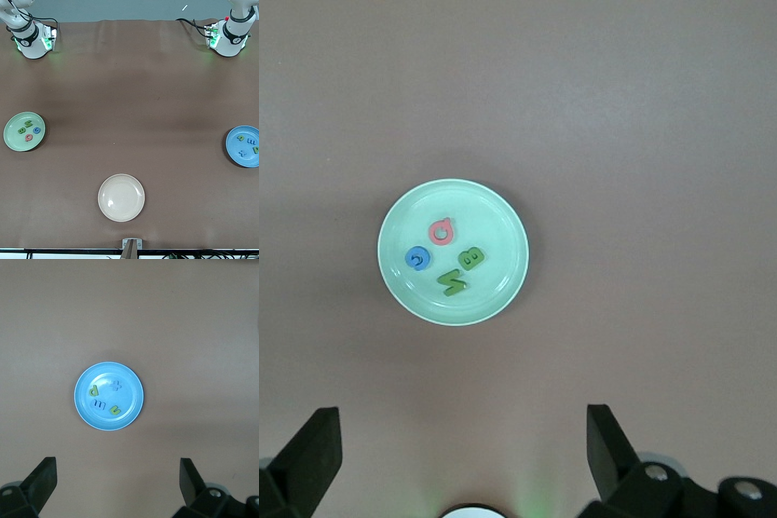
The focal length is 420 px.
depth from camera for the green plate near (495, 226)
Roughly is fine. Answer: 56 cm.
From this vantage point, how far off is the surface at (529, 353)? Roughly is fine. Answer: 61 cm.
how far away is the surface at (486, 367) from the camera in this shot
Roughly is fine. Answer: 61 cm.
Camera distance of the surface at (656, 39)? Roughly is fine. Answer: 51 cm.
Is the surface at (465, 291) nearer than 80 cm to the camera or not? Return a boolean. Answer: True
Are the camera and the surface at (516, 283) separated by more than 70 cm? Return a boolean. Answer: False
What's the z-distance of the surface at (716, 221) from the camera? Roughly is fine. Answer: 57 cm.
